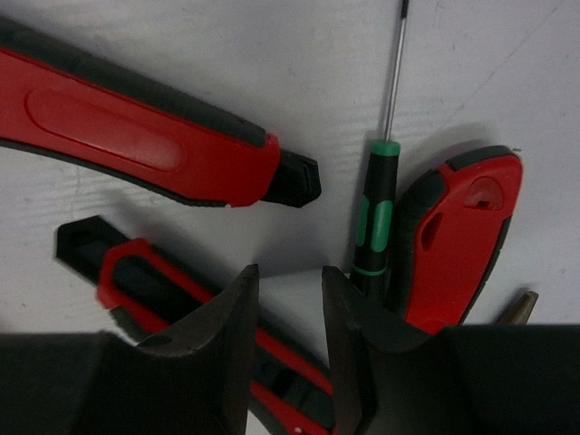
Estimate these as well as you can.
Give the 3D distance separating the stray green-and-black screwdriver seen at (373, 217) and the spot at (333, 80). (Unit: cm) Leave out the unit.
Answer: 5.0
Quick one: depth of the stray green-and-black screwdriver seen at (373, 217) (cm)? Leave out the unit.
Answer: 13.1
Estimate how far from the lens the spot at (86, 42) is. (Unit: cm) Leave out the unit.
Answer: 10.5
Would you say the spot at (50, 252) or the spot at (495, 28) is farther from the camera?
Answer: spot at (50, 252)
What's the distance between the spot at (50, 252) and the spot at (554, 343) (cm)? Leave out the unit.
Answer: 16.2
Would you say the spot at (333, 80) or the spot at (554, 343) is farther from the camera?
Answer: spot at (333, 80)
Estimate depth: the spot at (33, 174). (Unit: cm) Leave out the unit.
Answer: 12.4
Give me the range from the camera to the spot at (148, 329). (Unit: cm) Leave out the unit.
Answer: 13.2
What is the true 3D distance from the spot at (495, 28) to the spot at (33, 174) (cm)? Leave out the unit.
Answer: 16.2
